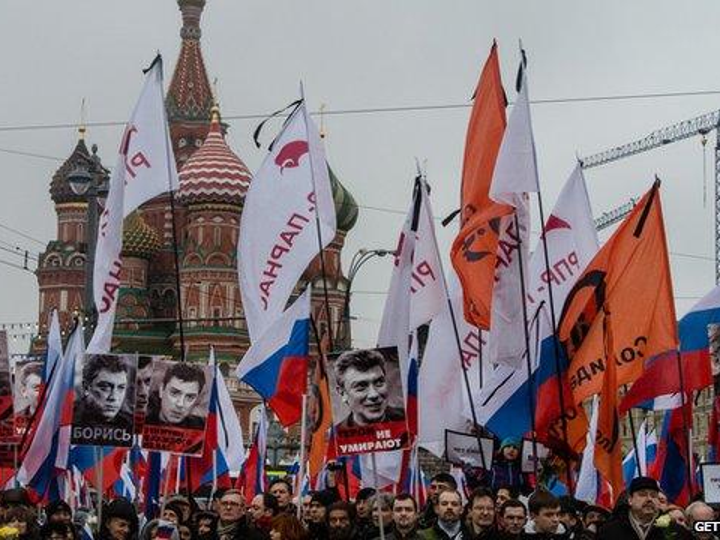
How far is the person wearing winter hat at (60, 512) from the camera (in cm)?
1175.8
